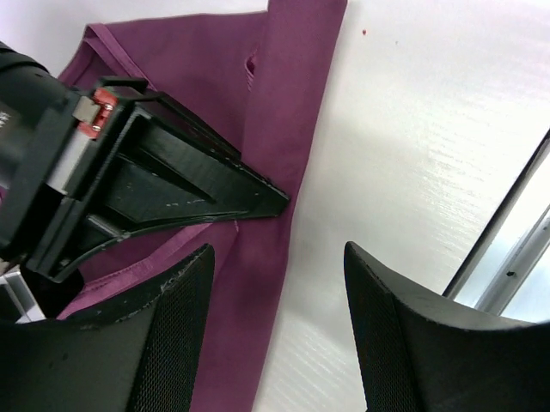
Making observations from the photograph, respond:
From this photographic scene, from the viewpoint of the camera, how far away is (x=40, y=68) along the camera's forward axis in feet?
0.517

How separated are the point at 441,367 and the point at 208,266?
0.097m

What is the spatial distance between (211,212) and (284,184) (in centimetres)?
4.0

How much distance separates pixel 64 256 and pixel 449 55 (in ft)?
0.658

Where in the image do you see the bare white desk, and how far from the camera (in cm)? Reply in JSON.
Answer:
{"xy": [412, 154], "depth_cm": 15.6}

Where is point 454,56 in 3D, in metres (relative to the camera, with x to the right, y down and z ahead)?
(0.078, -0.068, 0.149)

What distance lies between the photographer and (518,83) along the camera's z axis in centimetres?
13.9

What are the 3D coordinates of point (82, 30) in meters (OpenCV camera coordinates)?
(-0.146, -0.131, 0.245)

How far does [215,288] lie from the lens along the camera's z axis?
0.650 feet

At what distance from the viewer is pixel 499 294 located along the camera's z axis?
0.463 ft

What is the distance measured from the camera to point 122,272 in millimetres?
222

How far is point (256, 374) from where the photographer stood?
0.189 meters

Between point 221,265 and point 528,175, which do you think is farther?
point 221,265

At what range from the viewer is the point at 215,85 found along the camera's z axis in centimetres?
19.8

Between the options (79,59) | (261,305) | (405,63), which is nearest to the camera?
(405,63)

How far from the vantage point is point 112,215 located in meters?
0.153

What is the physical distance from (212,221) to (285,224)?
0.040 m

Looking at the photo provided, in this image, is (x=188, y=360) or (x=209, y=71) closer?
(x=188, y=360)
